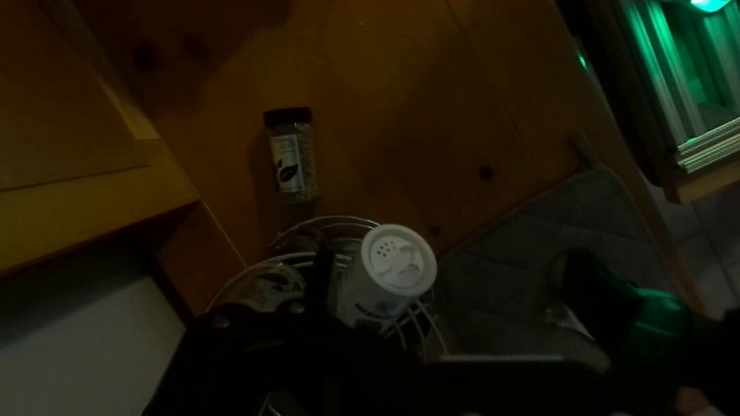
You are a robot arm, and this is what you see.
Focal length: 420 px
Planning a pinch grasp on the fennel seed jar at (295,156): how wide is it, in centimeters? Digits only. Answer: 3.7
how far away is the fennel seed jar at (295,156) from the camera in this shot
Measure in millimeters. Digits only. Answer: 386
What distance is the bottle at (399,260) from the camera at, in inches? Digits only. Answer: 8.3
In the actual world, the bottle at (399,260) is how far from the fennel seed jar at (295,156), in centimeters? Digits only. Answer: 20.7
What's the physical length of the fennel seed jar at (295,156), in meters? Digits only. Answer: 0.087
